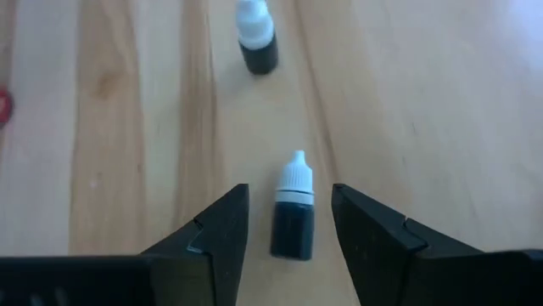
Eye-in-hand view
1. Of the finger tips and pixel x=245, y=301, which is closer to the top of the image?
The finger tips are nearer the top of the image than pixel x=245, y=301.
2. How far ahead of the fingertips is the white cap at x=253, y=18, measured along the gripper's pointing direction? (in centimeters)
The remaining forward travel before the fingers are even with the white cap at x=253, y=18 is 3.9cm.
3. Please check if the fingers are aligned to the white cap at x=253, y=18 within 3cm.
No
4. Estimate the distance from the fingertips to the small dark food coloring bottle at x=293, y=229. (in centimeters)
Right now, the small dark food coloring bottle at x=293, y=229 is 1.8cm from the gripper tips.
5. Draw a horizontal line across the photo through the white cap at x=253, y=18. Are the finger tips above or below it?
In the photo, the finger tips are below the white cap at x=253, y=18.
